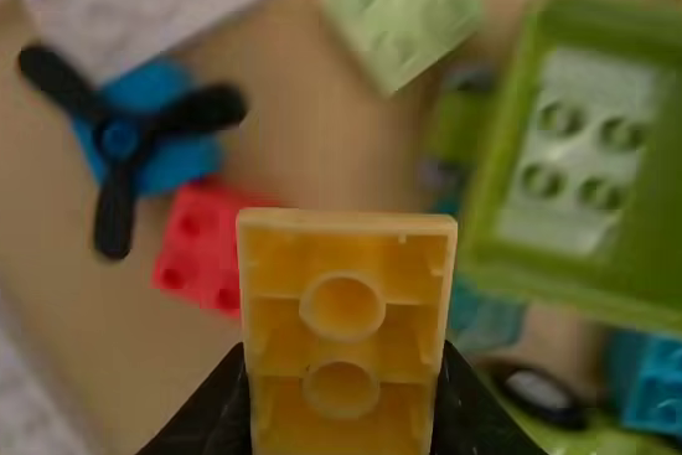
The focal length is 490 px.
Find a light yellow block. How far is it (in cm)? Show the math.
Pixel: (347, 289)
Edges: (245, 334), (442, 341)
Span in the image = sqrt((442 - 245)^2 + (341 - 334)^2) = 197 px
Real span ≈ 3.1 cm
Depth = focal length * real span / span in the image = 490 * 3.1 / 197 = 7.7 cm
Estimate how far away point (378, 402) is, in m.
0.081
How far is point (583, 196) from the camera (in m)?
0.127
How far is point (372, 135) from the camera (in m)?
0.147
